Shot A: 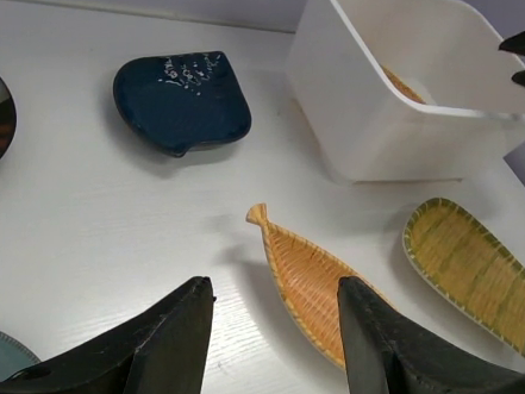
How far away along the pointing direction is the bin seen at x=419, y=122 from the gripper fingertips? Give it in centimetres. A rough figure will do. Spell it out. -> thirty-three centimetres
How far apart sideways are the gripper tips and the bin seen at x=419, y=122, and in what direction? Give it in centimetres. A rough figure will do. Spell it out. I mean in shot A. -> right: fifteen centimetres
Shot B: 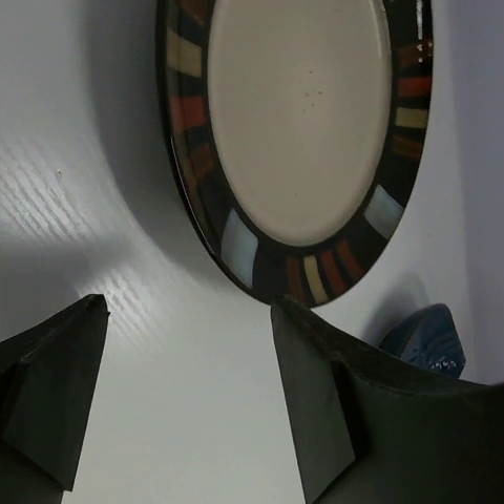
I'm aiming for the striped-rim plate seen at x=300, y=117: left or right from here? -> right
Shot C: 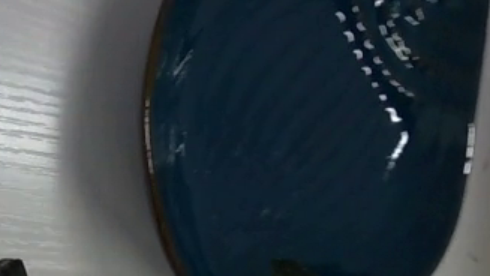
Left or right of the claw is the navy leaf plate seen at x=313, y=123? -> right
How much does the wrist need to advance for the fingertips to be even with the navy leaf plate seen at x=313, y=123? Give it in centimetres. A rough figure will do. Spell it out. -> eight centimetres
